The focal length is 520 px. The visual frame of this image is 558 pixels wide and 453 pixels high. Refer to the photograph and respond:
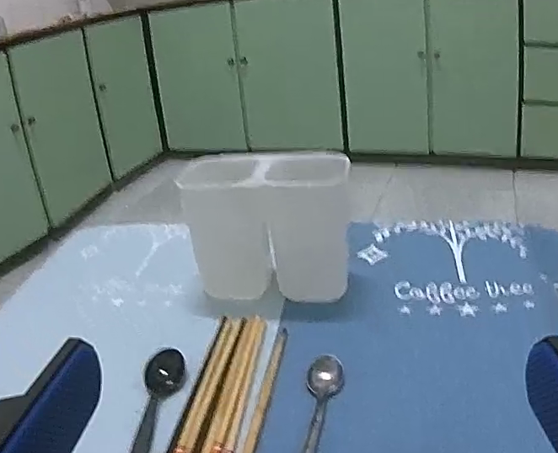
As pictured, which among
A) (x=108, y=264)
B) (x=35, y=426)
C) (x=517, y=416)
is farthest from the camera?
(x=108, y=264)

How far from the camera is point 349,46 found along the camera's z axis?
197.6 cm

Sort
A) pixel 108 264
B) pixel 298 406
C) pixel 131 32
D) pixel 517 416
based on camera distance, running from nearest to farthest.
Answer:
pixel 517 416
pixel 298 406
pixel 108 264
pixel 131 32

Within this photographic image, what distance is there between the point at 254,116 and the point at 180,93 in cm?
39.4

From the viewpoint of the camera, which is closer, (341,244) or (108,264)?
(341,244)

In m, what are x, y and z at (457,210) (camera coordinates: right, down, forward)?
(0.609, -0.050, 1.701)

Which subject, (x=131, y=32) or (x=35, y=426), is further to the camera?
(x=131, y=32)

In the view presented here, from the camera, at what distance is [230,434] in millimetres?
340

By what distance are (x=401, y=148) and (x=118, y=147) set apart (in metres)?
1.225

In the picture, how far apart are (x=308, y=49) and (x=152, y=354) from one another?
72.24 inches

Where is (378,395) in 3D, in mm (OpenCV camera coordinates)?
(72, 125, 363)

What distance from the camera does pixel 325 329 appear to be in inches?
17.40

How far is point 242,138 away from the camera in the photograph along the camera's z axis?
2365mm

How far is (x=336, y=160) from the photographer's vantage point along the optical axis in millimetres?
466

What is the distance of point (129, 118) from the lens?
224.5 cm

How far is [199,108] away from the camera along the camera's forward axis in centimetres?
237.3

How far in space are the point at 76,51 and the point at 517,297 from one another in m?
1.919

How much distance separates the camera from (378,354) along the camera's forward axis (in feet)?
1.323

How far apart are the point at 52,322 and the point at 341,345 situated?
29.1cm

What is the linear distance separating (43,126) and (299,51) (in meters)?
1.073

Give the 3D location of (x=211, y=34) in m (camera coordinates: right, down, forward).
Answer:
(-0.305, -0.845, 2.172)

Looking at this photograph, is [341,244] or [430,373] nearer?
[430,373]

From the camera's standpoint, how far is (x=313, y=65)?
207.2 centimetres
